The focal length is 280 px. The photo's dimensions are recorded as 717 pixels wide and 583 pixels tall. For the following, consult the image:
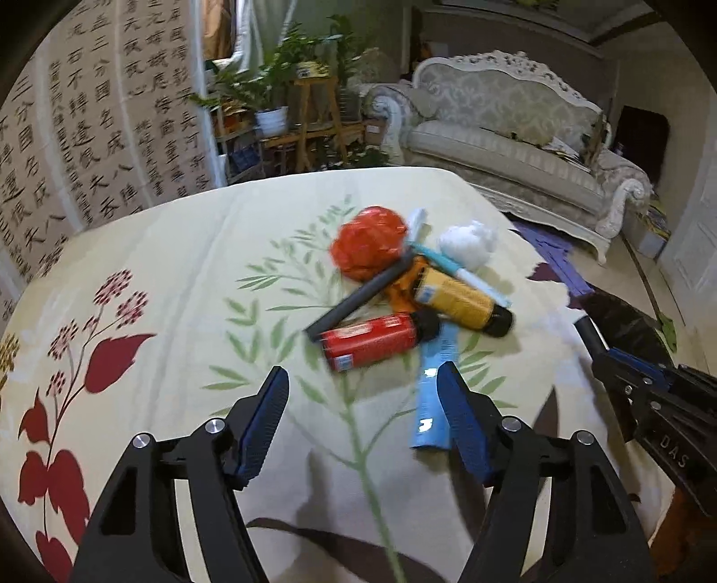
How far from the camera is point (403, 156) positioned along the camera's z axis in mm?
1520

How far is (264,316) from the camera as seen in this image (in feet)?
0.594

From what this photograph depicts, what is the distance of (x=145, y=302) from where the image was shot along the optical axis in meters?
0.187

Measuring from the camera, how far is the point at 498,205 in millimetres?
1431

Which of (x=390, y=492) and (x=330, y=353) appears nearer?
(x=390, y=492)

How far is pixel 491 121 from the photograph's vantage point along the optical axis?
1.535 meters

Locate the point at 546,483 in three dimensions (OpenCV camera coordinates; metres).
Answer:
(0.102, 0.100, 0.101)

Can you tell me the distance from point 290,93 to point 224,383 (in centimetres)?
139.2

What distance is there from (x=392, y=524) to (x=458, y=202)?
31.9 centimetres

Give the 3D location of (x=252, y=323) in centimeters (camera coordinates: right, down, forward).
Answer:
(-7.4, 1.5, 17.7)

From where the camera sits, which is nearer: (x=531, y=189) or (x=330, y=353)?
(x=330, y=353)

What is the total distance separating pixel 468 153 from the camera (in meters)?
1.300

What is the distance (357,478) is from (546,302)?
0.193m

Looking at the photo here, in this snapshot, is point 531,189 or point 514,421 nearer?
point 514,421

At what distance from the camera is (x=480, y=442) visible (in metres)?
0.069

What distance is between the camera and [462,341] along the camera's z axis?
0.169 meters

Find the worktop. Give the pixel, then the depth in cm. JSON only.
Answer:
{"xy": [188, 278], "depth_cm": 20.9}

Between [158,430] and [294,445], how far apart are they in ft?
0.289
